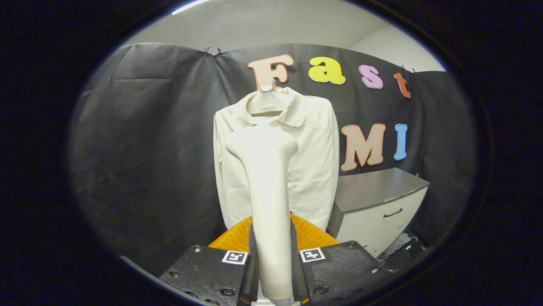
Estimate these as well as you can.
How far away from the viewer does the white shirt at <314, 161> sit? 408 mm.
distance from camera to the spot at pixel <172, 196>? 446 mm.
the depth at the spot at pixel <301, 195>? 426 mm.
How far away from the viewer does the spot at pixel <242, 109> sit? 408 mm.
